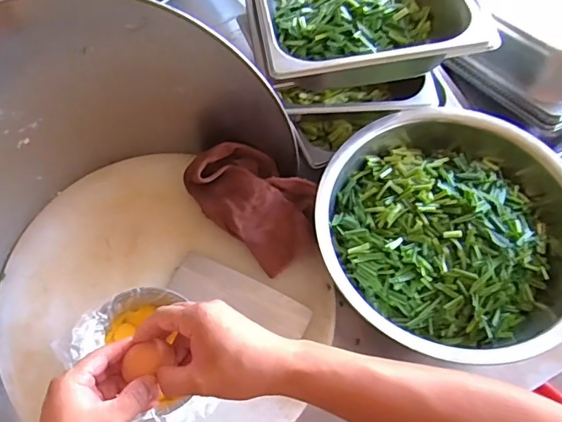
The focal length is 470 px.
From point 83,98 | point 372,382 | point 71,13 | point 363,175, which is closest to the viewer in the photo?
point 372,382

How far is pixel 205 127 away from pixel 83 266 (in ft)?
0.901

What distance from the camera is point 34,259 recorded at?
0.643 meters

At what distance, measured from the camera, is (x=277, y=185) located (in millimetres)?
662

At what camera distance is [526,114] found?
76.2cm

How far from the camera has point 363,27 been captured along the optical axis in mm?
658

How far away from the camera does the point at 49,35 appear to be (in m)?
0.492

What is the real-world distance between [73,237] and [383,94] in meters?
0.531

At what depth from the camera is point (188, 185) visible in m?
0.685

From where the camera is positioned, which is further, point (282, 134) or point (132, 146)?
point (132, 146)

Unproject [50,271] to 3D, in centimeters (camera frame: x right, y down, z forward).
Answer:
(-33.5, 8.7, 63.6)

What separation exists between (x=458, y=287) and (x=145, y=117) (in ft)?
1.606

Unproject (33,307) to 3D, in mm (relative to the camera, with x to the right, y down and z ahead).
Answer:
(-348, 134, 609)

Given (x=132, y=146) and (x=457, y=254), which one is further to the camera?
(x=132, y=146)

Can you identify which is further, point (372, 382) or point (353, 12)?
point (353, 12)

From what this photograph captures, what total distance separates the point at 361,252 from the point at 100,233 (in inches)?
14.96

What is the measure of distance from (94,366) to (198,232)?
319 mm

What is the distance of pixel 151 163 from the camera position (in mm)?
722

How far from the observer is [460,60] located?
2.760 ft

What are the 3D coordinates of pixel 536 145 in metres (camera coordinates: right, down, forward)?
(0.349, -0.086, 0.707)

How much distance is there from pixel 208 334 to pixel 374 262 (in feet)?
1.114

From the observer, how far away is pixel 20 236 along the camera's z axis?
657mm

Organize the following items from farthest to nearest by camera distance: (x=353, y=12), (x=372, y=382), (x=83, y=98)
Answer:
(x=353, y=12), (x=83, y=98), (x=372, y=382)
